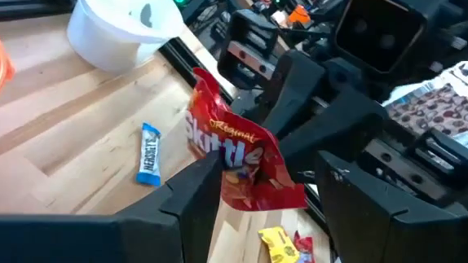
Along the gripper's pointing direction, the yellow packet located at (280, 241) lies ahead of the fingertips by 11.5 inches.
The side-to-side move that centers the gripper on the yellow packet located at (280, 241) is 2.1 inches right.
To be in line with the red packet located at (258, 186), the fingertips should slide 0.2 inches left.
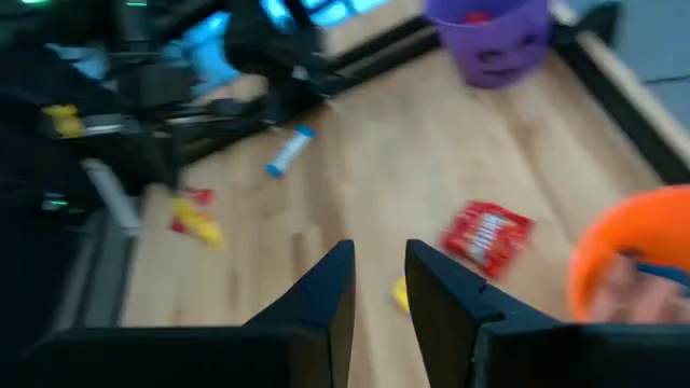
Along the gripper's pointing direction, the orange bucket located at (645, 225) lies ahead of the fingertips by 5.2 inches.
The side-to-side move that centers the gripper on the orange bucket located at (645, 225) is 7.9 inches right.
